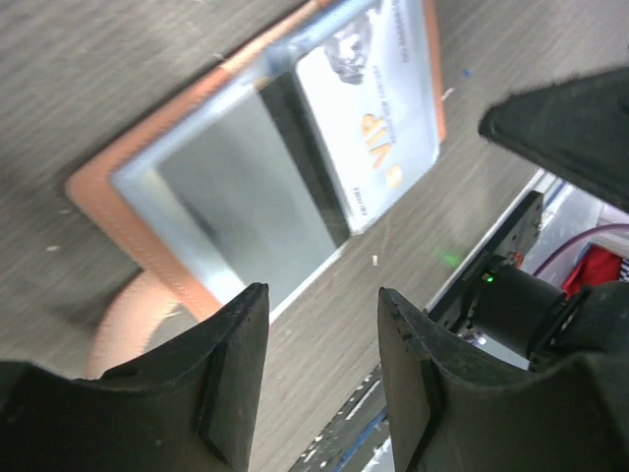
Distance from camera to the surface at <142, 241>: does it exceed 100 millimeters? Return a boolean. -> True
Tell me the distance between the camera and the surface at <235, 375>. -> Around 96 millimeters.
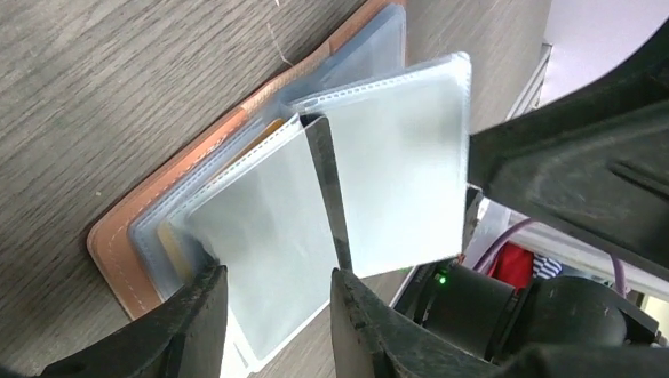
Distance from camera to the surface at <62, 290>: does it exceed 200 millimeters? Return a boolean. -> False
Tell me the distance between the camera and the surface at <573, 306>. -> Around 348 millimeters.
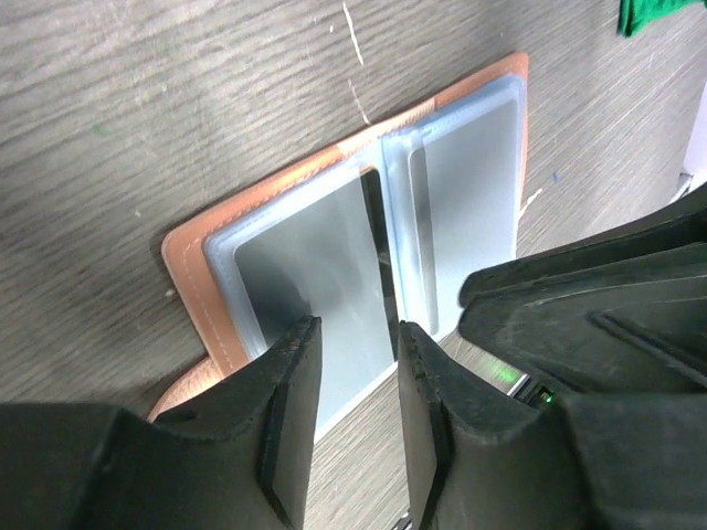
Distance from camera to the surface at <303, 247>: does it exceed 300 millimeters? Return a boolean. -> False
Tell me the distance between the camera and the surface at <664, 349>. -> Around 122 millimeters.
